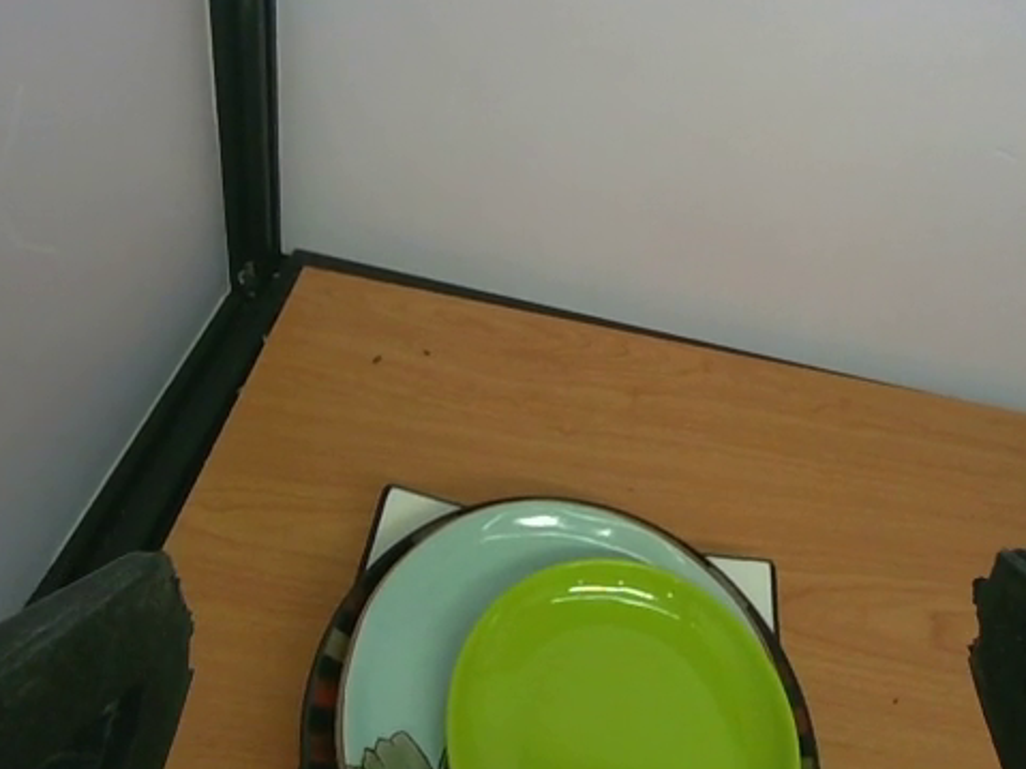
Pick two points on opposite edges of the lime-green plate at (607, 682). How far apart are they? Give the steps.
Actual size ≈ 14.8 cm
Edges: (453, 684), (780, 684)
Size in the image = 780 - 453 = 327 px
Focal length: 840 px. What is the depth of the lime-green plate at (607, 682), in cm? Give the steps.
Distance = focal length × actual size / size in the image = 840 × 14.8 / 327 = 38.0 cm
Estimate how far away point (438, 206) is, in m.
0.588
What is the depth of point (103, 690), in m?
0.078
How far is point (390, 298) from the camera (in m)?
0.584
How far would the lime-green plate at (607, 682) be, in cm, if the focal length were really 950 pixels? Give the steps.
Distance = focal length × actual size / size in the image = 950 × 14.8 / 327 = 43.0 cm
